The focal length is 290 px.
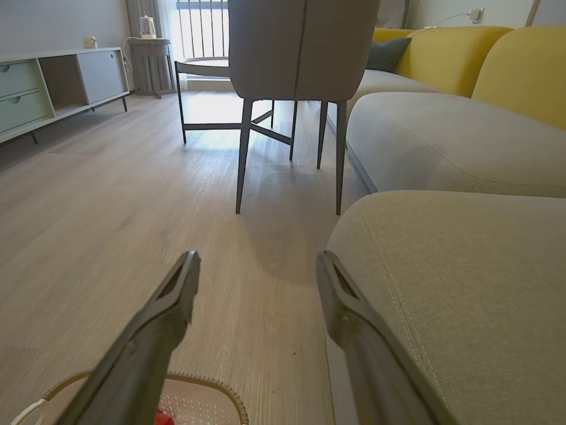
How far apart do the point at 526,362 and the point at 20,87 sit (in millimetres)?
2221

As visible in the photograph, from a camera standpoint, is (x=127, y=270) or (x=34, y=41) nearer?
(x=127, y=270)

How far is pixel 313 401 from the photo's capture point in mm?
535

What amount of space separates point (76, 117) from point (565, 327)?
317.1 cm

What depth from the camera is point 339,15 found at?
30.25 inches

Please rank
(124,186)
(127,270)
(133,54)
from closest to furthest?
(127,270) < (124,186) < (133,54)

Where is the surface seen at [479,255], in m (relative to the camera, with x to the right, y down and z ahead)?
(0.223, 0.049, 0.351)

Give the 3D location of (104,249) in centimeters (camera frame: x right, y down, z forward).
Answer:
(-57.6, 12.2, 88.3)

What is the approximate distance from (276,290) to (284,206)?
46.0 cm

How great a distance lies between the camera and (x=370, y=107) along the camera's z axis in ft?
4.387

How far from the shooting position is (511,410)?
0.215 m

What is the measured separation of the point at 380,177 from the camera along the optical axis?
1062 mm

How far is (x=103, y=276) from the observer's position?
0.784m

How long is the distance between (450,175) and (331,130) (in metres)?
1.438

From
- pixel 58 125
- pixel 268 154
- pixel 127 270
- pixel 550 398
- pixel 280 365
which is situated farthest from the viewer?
pixel 58 125

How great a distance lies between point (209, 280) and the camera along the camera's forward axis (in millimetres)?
790

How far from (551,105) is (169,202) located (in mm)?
1517

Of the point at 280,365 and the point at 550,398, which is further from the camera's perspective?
the point at 280,365

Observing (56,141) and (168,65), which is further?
(168,65)

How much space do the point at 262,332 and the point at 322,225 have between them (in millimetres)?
494

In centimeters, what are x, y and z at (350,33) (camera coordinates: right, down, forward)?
(18.3, -48.6, 80.4)

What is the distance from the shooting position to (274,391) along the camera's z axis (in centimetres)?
54.4

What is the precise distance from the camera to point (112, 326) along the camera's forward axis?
64.1 centimetres
